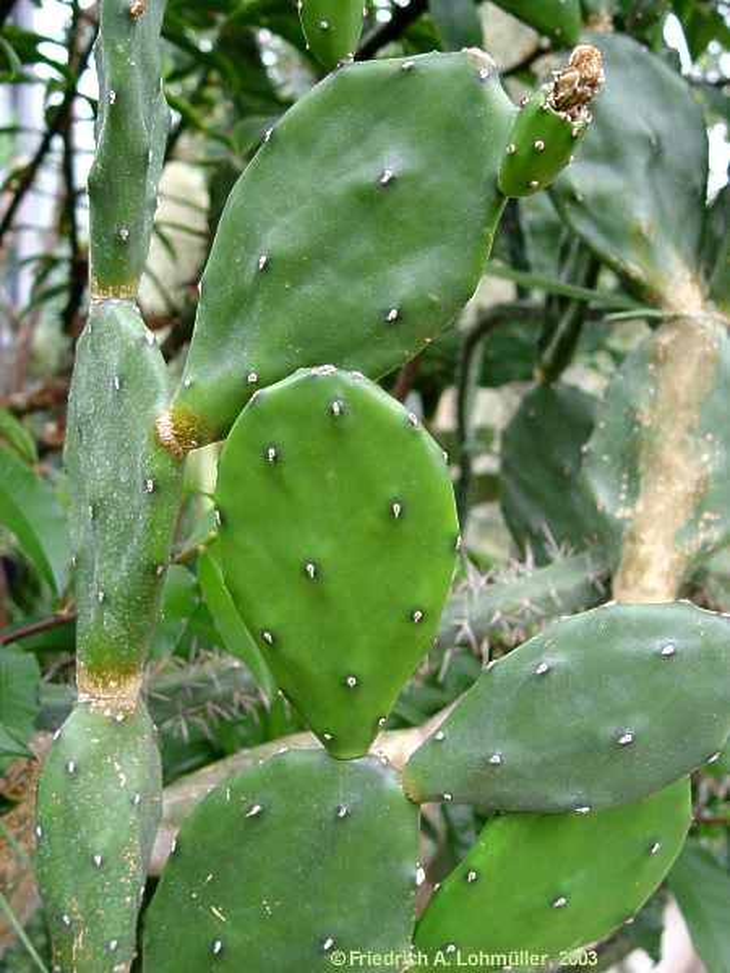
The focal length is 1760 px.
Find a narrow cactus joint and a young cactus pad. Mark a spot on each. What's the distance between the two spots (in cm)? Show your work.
Narrow cactus joint: at (322, 576), depth ≈ 64.9 cm
Young cactus pad: at (351, 232), depth ≈ 68.0 cm
Gap across the image ≈ 13.1 cm
Depth gap = 68.0 − 64.9 = 3.1 cm
Total distance = √(gap across the image² + depth gap²) = √(13.1² + 3.1²) = 13.5 cm
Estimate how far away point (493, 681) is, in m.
0.705
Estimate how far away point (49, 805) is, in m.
0.674
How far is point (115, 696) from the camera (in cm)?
69.4
